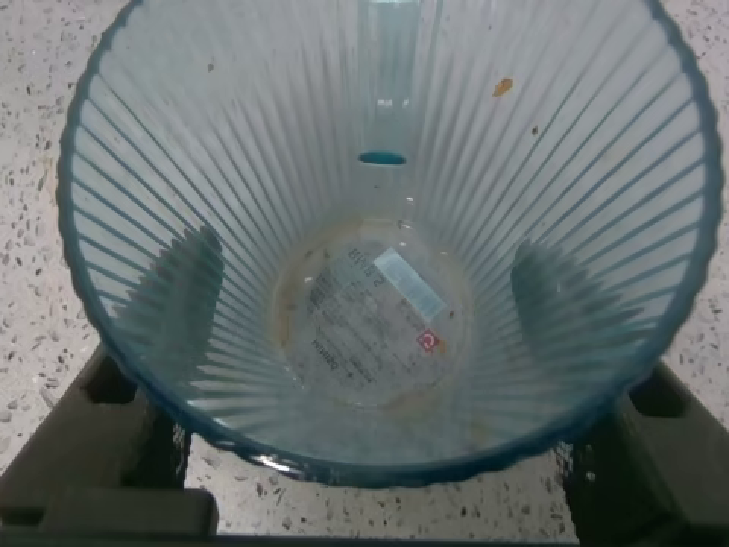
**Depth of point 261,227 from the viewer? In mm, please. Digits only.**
142

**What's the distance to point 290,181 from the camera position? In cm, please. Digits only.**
14.4

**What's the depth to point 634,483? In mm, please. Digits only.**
77

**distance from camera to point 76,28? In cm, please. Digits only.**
18.8

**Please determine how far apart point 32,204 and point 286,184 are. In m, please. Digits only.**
0.099

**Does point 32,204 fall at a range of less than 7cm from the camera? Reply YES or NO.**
NO

